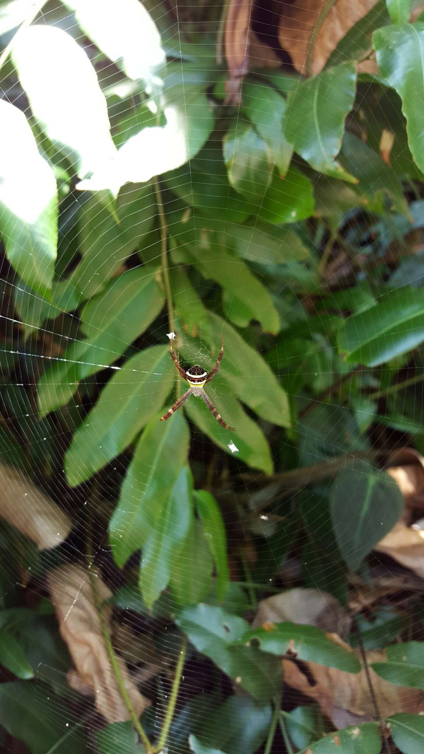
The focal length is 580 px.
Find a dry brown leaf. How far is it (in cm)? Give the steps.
Pixel: (91, 641)
Opposite edges: (62, 566), (119, 721)
Size in pixels = √((119 − 62)² + (721 − 566)²) = 165 px
Physical size ≈ 9.9 cm
Depth = focal length × physical size ÷ size in pixels = 580 × 9.9 ÷ 165 = 34.8 cm
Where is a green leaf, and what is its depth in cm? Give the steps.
Pixel: (65, 95)
Opposite edges: (32, 27), (116, 189)
Size in pixels = √((116 − 32)² + (189 − 27)²) = 182 px
Physical size ≈ 8.5 cm
Depth = focal length × physical size ÷ size in pixels = 580 × 8.5 ÷ 182 = 27.1 cm
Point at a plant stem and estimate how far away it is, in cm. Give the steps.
Pixel: (114, 656)
Opposite edges: (88, 537), (147, 751)
Size in pixels = √((147 − 88)² + (751 − 537)²) = 222 px
Physical size ≈ 13.2 cm
Depth = focal length × physical size ÷ size in pixels = 580 × 13.2 ÷ 222 = 34.5 cm
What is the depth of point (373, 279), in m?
0.321
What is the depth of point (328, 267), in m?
0.328
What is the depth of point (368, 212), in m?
0.308
